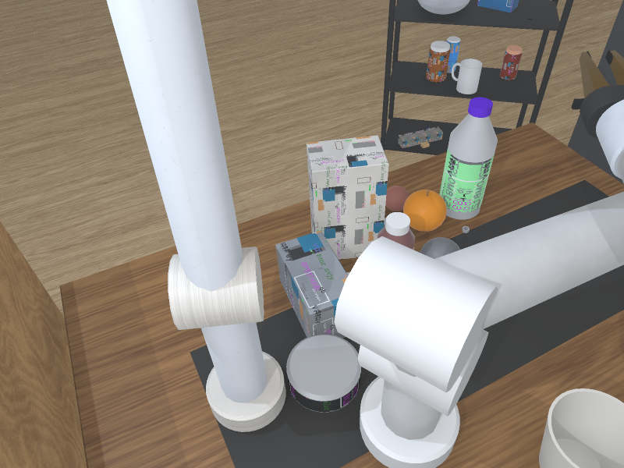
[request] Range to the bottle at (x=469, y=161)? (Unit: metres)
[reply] The distance from the camera to the bottle at (x=469, y=161) is 0.700 m.
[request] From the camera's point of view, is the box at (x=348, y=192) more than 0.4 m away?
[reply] Yes
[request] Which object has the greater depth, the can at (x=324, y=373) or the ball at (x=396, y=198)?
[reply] Looking at the can at (x=324, y=373) and the ball at (x=396, y=198), the one further back is the ball.
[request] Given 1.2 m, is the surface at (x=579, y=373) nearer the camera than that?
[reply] Yes
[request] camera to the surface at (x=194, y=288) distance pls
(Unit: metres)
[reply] Seen from the camera, the surface at (x=194, y=288) lies at a depth of 0.411 m.
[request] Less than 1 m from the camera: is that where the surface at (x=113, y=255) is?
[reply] No
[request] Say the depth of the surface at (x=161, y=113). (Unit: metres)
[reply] From the viewpoint of this photo, the surface at (x=161, y=113) is 0.317 m away.
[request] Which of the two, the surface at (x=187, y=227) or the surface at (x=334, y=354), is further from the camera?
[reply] Between the surface at (x=187, y=227) and the surface at (x=334, y=354), the greater distance from the camera belongs to the surface at (x=334, y=354).
